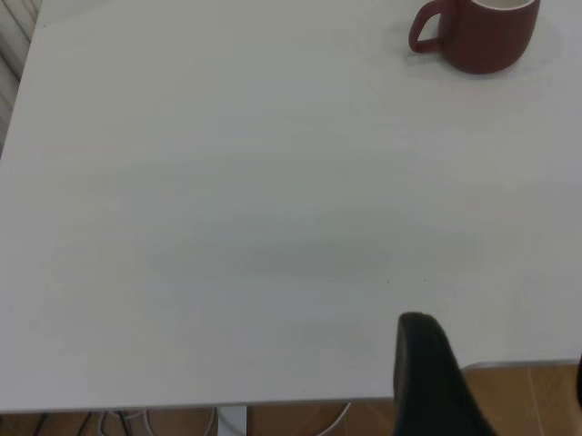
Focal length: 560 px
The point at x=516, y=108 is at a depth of 56 centimeters.
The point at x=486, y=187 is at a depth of 52 centimeters.
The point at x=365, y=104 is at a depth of 57 centimeters.
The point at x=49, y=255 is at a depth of 52 centimeters.
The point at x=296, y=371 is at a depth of 46 centimeters.
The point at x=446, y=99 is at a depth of 57 centimeters.
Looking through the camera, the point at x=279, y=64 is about 60 centimeters away.
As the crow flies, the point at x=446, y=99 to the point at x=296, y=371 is 31 centimeters.
